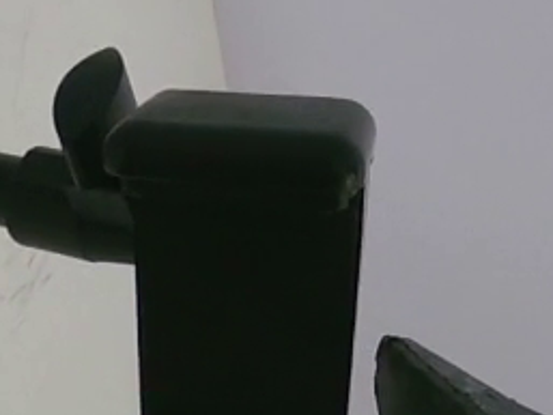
Which of the surface at (541, 383) and the surface at (242, 403) is the camera farther from?
surface at (541, 383)
Does the surface at (517, 22) appear closer to the camera than the surface at (452, 256) in this picture? Yes or no?
Yes
Estimate the camera's range to the surface at (392, 134). Measure in inches. No need to be exact. Number only.
23
How distant is the surface at (452, 256) from the surface at (528, 259) (inches)? No need to be exact. Number only.
2
